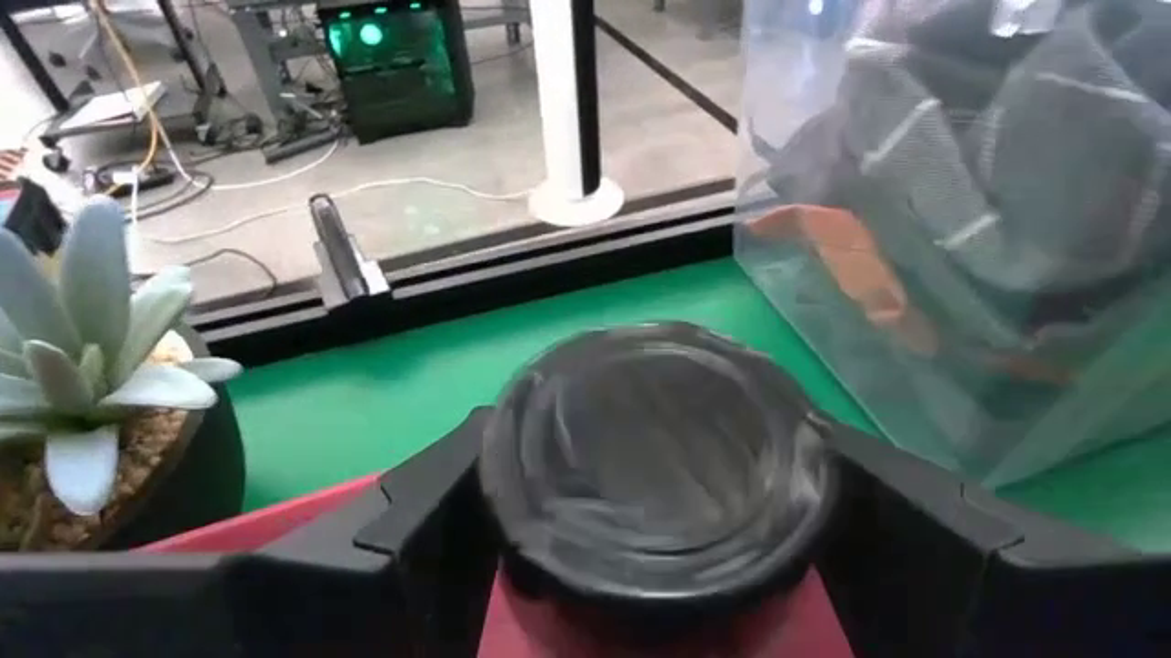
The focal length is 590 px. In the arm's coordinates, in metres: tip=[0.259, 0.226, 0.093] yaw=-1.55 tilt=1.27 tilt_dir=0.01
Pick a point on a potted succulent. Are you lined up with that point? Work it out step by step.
Potted succulent: at (83, 366)
Where the gripper would land if lowered vertically: (646, 437)
Gap right in the image ~ -0.110 m
Gap up in the image ~ 0.012 m
Image right, in the arm's axes = (cos(yaw), sin(yaw)) = (cos(-1.55), sin(-1.55)) = (0.021, -1.000)
Image up, in the arm's axes = (-sin(yaw), cos(yaw)) = (1.000, 0.021)
Move = gap right * image right + gap up * image up = -0.110 * (0.021, -1.000) + 0.012 * (1.000, 0.021) = (0.010, 0.110) m
New position = tip + move = (0.259, 0.226) + (0.010, 0.110) = (0.269, 0.336) m
Distance to move = sqrt(0.010**2 + 0.110**2) = 0.110 m
Lined up (within 0.02 m)? 0.110 >= 0.02, so no
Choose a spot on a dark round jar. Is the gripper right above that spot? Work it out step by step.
Dark round jar: at (652, 456)
Where the gripper would land if lowered vertically: (646, 437)
Gap right in the image ~ -0.002 m
Gap up in the image ~ -0.024 m
Image right, in the arm's axes = (cos(yaw), sin(yaw)) = (cos(-1.55), sin(-1.55)) = (0.021, -1.000)
Image up, in the arm's axes = (-sin(yaw), cos(yaw)) = (1.000, 0.021)
Move = gap right * image right + gap up * image up = -0.002 * (0.021, -1.000) + (-0.024) * (1.000, 0.021) = (-0.024, 0.001) m
New position = tip + move = (0.259, 0.226) + (-0.024, 0.001) = (0.235, 0.227) m
Distance to move = sqrt((-0.024)**2 + 0.001**2) = 0.024 m
Lined up (within 0.02 m)? 0.024 >= 0.02, so no
